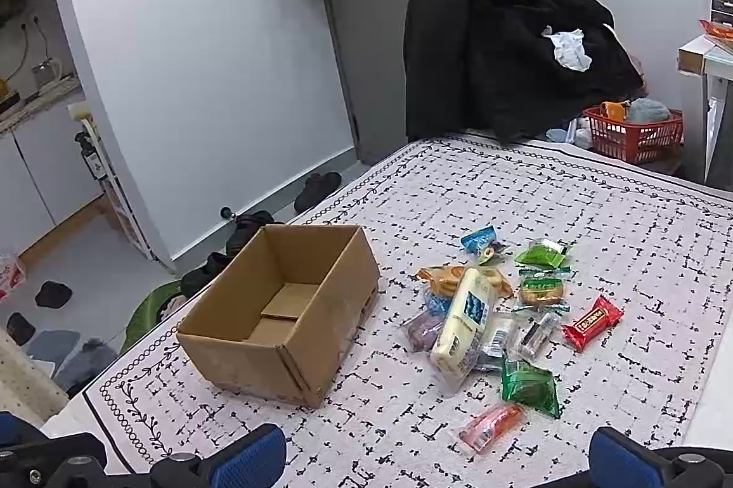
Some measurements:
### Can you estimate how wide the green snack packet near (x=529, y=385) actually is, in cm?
3.5 cm

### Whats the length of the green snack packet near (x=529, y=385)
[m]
0.053 m

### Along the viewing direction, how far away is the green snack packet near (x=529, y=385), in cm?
40.7 cm

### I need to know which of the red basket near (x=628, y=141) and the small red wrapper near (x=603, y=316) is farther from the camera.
The red basket

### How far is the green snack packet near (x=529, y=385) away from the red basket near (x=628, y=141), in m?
0.540 m

